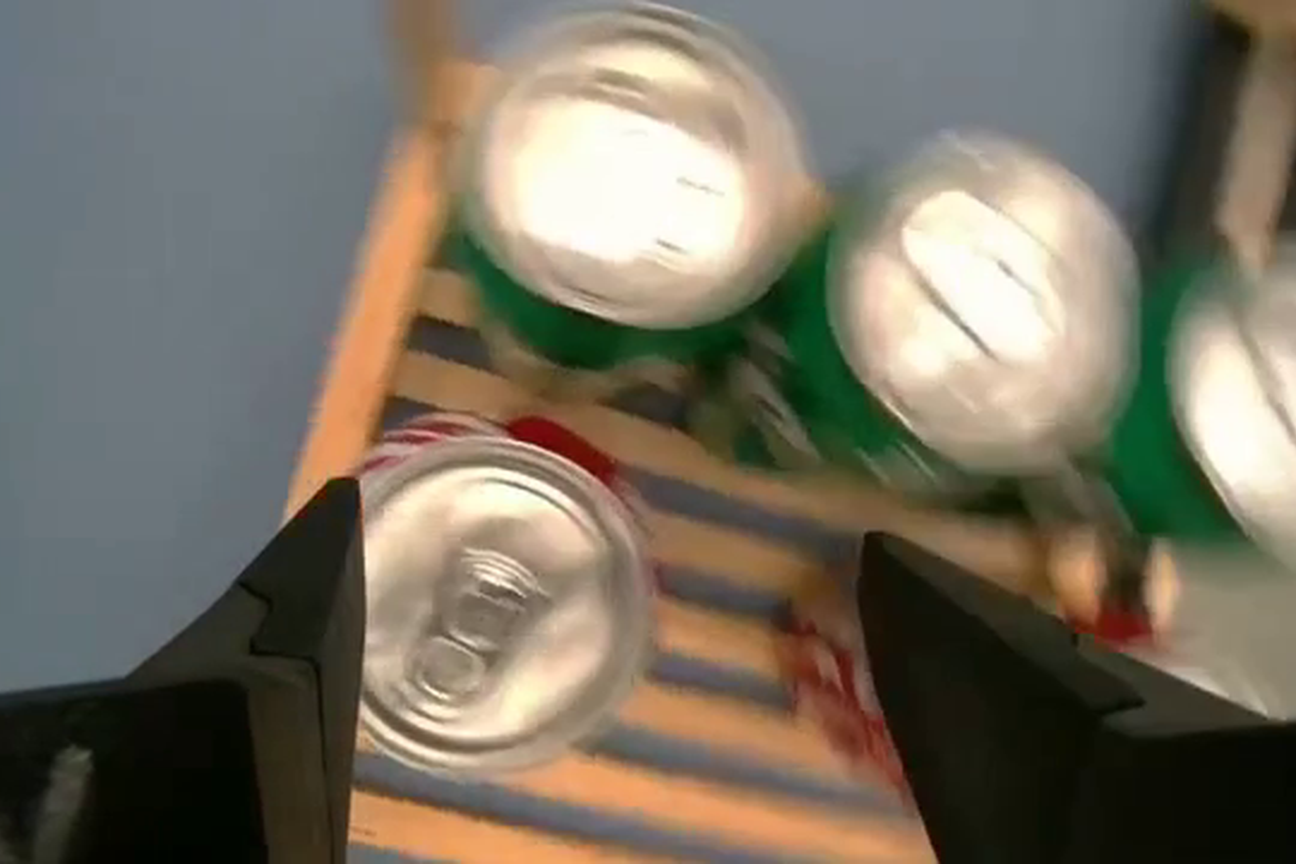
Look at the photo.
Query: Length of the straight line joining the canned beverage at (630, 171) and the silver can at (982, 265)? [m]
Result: 0.059
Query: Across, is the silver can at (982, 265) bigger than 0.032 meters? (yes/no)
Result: yes
